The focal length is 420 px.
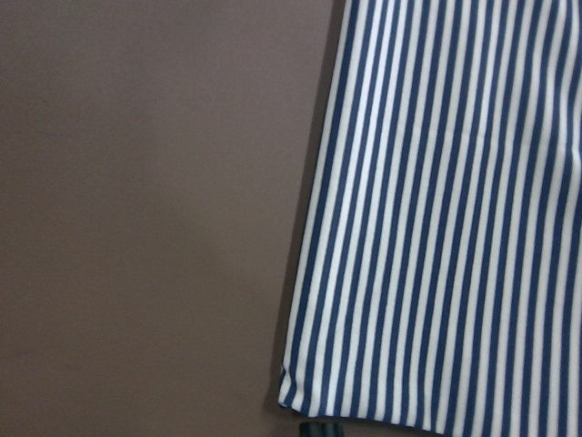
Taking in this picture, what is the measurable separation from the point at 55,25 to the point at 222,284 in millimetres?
117

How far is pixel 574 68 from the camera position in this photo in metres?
0.17

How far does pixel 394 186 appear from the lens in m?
0.17

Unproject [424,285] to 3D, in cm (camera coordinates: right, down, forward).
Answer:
(5.2, 2.5, 16.4)

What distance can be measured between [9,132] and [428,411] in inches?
7.56

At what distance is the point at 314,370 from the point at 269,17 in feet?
0.45

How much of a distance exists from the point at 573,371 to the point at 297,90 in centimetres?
15.4

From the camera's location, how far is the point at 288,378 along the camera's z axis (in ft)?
0.52

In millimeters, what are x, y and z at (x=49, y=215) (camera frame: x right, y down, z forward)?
(-91, -2, 159)

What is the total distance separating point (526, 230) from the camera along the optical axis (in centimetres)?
16.7

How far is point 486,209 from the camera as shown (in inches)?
6.54

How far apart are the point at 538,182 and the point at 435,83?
0.186 ft

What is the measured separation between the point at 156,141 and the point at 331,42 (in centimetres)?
7.8

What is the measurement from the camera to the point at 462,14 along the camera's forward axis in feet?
0.55

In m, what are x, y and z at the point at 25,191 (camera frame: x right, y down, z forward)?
(-0.100, -0.011, 0.159)

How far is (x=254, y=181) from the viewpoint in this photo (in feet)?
0.54

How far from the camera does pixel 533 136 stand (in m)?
0.17

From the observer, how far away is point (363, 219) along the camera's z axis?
0.16 m
